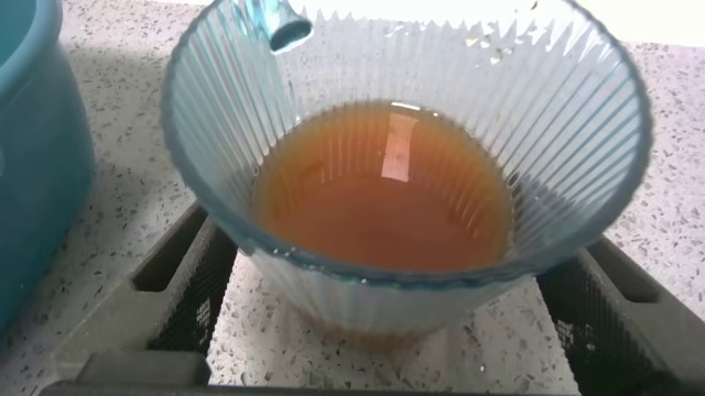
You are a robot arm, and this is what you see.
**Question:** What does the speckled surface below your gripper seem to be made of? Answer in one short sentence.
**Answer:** It seems to be made of stone or a stone-like composite.

**Question:** I need to know: is the surface at (x=390, y=101) nearer the camera than the surface at (x=663, y=320) is?
**Answer:** no

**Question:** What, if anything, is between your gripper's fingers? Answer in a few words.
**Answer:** A ribbed glass of brownish liquid

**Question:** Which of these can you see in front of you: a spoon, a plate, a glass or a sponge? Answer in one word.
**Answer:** Glass

**Question:** What distance separates the surface at (x=133, y=195) from the camera? Tell me briefly.
**Answer:** 17.5 centimeters or so.

**Question:** Need depth of the countertop at pixel (x=672, y=143) from the camera. Tell me briefly.
**Answer:** Looks like 19.5 centimeters.

**Question:** For the log: distance between the surface at (x=78, y=118) and the countertop at pixel (x=672, y=143)? Tell me briefly.
**Answer:** About 29.2 centimeters.

